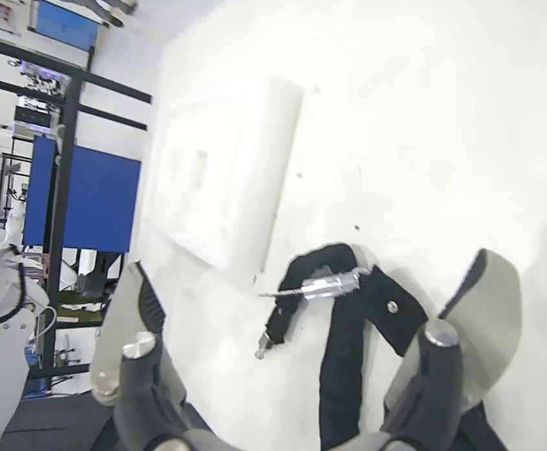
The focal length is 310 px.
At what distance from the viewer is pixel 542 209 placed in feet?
0.504

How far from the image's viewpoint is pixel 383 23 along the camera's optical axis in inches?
10.34

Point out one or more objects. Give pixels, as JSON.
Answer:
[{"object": "black rubber-sheathed cable lock", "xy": [340, 368]}]

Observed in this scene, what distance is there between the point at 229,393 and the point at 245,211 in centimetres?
22.4

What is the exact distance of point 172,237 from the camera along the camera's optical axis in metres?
0.457

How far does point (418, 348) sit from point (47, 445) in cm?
94.3

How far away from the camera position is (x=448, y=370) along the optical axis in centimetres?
6.6

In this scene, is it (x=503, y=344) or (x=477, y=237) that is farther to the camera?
(x=477, y=237)

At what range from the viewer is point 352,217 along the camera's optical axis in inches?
10.17

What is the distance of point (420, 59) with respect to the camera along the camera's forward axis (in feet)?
0.753

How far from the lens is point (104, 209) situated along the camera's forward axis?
2.019 m

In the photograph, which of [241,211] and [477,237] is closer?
[477,237]

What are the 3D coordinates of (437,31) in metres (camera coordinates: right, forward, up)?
(0.119, 0.221, 0.142)

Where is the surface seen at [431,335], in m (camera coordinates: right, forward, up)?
(0.040, 0.073, -0.028)

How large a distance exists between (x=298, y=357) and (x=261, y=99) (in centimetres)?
25.0

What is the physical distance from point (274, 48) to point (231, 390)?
1.366 ft

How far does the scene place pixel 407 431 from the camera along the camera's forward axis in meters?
0.057
